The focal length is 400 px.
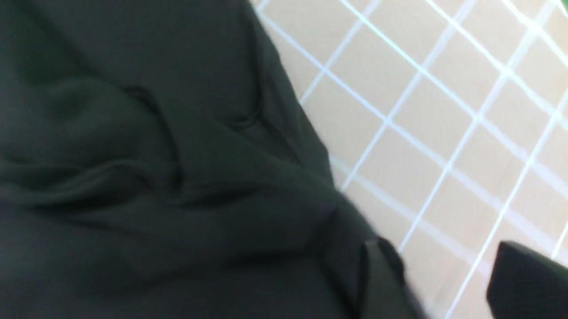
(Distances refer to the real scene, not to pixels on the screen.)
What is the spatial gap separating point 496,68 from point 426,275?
0.479 feet

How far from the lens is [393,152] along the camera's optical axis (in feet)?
0.80

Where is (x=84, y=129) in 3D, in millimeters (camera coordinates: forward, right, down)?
(198, -101, -19)

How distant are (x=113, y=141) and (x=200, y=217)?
0.06 m

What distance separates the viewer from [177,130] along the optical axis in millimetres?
210

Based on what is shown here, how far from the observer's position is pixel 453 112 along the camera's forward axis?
258 mm

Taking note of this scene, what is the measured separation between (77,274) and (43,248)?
0.78 inches

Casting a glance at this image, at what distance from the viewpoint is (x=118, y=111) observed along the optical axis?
0.672 ft

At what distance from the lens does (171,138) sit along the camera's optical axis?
0.690 feet

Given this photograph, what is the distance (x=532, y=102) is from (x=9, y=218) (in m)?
0.31

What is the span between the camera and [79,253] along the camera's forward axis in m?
0.20

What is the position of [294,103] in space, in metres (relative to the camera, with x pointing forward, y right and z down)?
(0.226, 0.001, -0.036)

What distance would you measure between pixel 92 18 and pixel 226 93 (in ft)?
0.25

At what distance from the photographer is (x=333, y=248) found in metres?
0.22

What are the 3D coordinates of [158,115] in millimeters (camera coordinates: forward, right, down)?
(213, -71, -27)

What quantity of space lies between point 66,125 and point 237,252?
0.10m

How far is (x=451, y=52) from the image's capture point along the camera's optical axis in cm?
26.4

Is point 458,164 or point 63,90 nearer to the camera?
point 63,90

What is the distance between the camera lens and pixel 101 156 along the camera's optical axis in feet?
0.66
